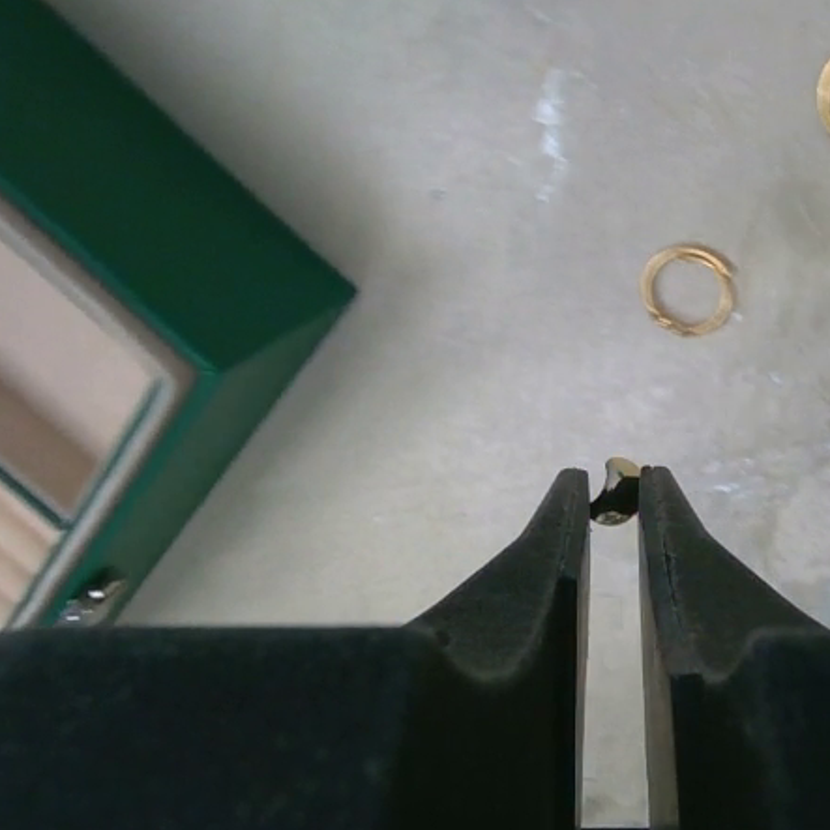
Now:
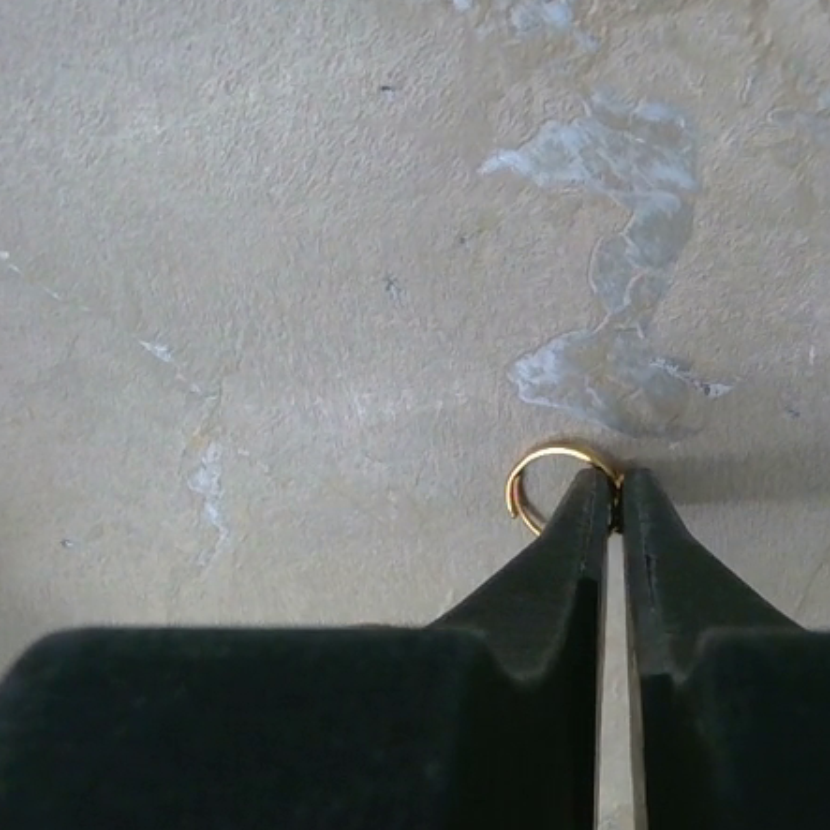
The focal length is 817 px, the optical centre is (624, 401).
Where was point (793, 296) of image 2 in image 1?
out of view
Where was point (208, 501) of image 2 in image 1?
[549, 132]
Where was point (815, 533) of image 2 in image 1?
out of view
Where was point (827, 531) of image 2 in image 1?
out of view
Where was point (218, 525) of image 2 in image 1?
[555, 156]
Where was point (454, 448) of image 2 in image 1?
[756, 40]
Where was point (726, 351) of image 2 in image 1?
out of view
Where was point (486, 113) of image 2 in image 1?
out of view
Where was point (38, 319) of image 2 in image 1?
out of view
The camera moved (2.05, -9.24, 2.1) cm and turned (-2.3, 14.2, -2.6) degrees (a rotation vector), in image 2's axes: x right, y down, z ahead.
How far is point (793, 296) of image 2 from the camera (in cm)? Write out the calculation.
In image 1: out of view, so can't triangulate
Estimated depth: about 13.5 cm
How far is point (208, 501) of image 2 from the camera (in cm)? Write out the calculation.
In image 1: (549, 132)
Lens distortion: small
Corrected for the turn = (549, 132) rotated by (2.3, -14.2, 2.6) degrees = (347, 71)
Shift in y = 71 - 501 = -430 px
Pixels from centre = 71 - 401 = -330 px
Depth = (focal length * move down - pixels from centre * move ahead) / shift = (817 * (-9.24) - (-330) * 2.1) / (-430) = (-7549.08 - (-693)) / (-430) = -6856.08 / (-430) = 15.9 cm
